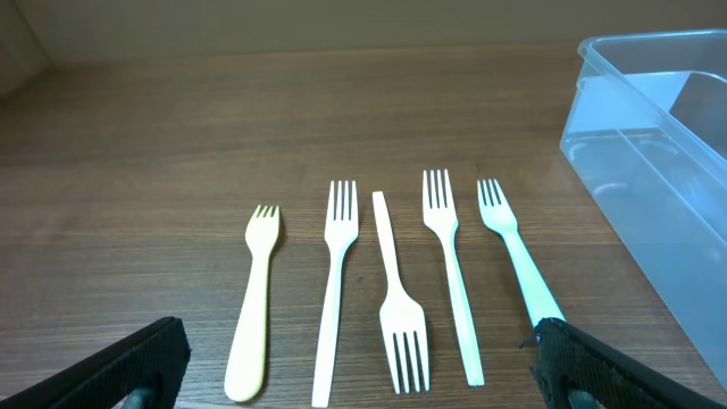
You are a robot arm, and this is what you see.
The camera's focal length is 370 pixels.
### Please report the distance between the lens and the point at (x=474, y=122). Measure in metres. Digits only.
0.404

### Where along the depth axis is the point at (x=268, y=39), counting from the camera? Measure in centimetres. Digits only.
56.3

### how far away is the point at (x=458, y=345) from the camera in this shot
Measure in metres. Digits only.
0.228

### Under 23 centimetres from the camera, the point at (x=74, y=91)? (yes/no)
No.

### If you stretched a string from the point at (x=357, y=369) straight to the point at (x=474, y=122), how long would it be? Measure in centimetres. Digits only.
29.3

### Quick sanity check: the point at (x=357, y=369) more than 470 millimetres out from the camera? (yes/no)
No.

